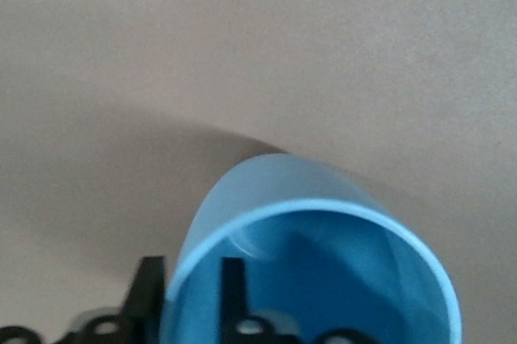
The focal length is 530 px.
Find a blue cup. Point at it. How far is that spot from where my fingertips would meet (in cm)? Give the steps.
Where the fingertips would meet: at (191, 309), depth ≈ 16.4 cm
Blue cup: at (333, 262), depth ≈ 21.5 cm
Forward = object depth − fingertip depth = 21.5 − 16.4 = 5.1 cm
Right of the fingertips ≈ 5.5 cm
Down from the fingertips ≈ 0.0 cm
Total distance = √(forward² + right² + down²) = √(5.1² + 5.5² + 0.0²) = 7.5 cm
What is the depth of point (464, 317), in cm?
23.9
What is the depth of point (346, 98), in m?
0.23
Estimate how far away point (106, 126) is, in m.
0.23
